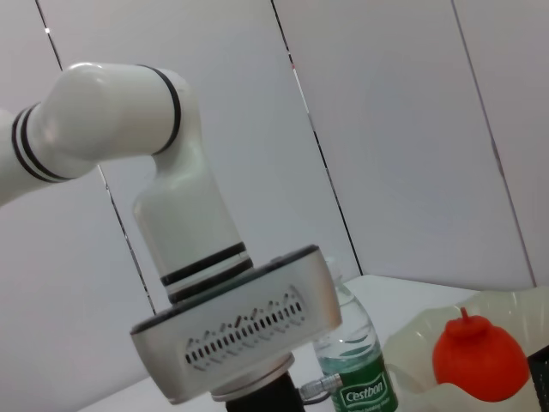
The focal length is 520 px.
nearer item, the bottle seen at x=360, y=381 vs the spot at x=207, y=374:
The spot at x=207, y=374
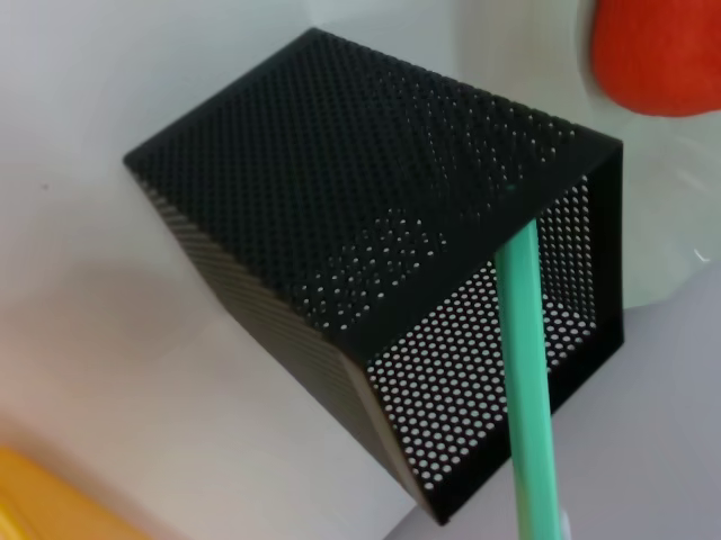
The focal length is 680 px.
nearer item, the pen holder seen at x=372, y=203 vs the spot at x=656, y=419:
The pen holder seen at x=372, y=203
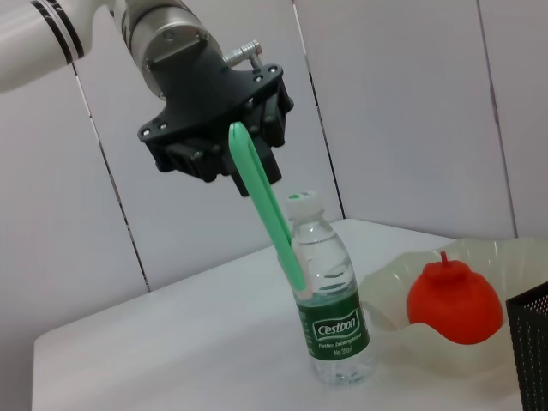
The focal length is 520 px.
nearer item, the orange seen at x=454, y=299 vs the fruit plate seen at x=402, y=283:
The orange
